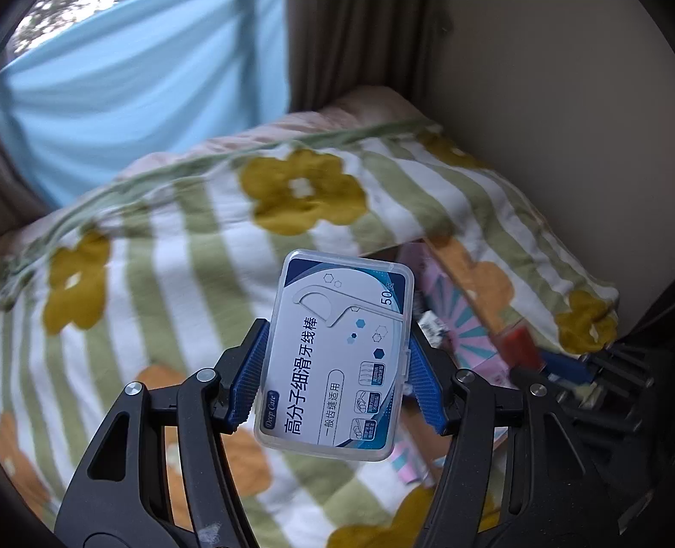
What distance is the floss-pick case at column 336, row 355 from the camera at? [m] Approx. 0.094 m.
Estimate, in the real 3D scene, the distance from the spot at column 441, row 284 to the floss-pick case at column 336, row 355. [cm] Approx. 32.6 cm.
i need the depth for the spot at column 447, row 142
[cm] Approx. 74.0 cm.
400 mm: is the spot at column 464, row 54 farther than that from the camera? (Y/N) Y.
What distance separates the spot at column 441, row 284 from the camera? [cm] Approx. 37.9 cm.
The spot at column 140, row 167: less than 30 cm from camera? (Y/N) N.
